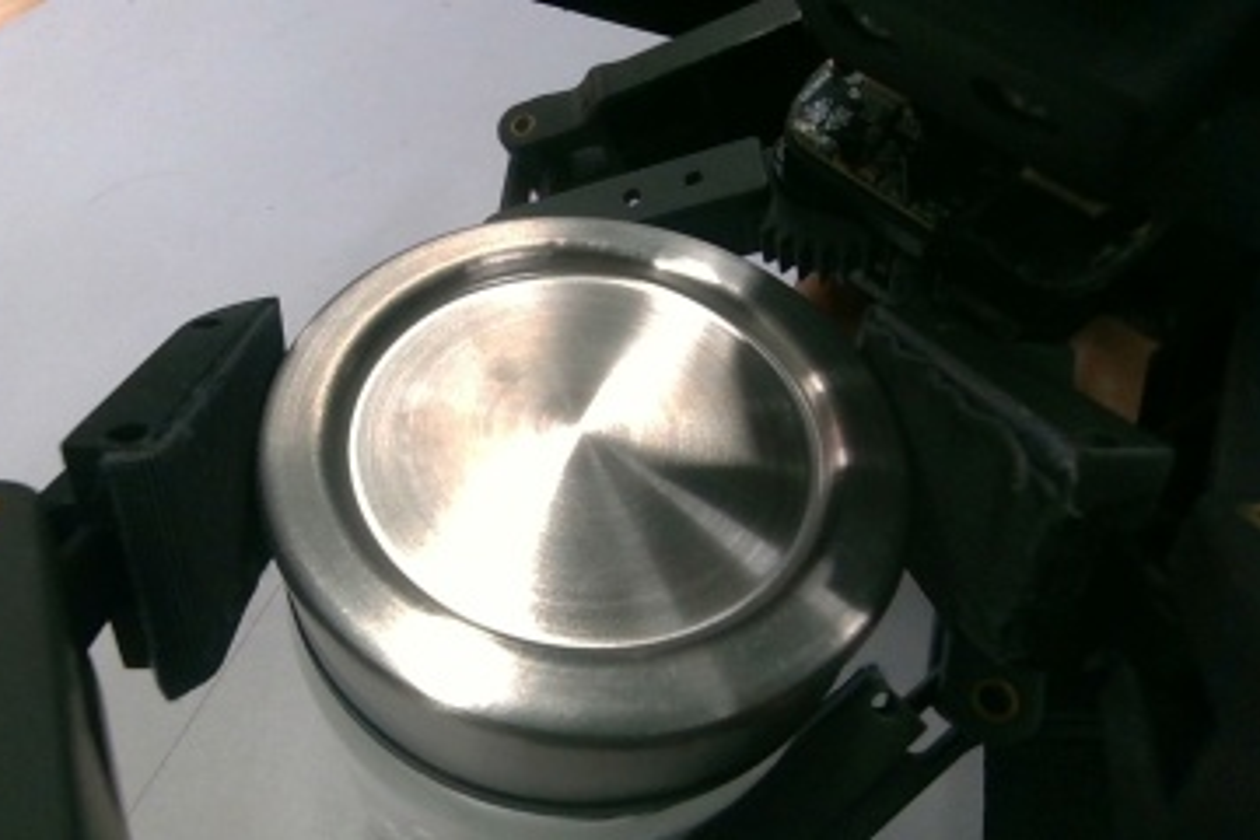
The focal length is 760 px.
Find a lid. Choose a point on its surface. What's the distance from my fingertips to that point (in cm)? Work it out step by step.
Where the fingertips would meet: at (555, 387), depth ≈ 10.8 cm
Lid: at (579, 467), depth ≈ 8.4 cm
Forward = object depth − fingertip depth = 8.4 − 10.8 = -2.4 cm
Right of the fingertips ≈ 0.2 cm
Down from the fingertips ≈ 1.0 cm
Straight-line distance = √(forward² + right² + down²) = √((-2.4)² + 0.2² + 1.0²) = 2.6 cm
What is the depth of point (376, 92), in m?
0.39
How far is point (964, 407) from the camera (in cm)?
8.1
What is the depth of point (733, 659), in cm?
7.3
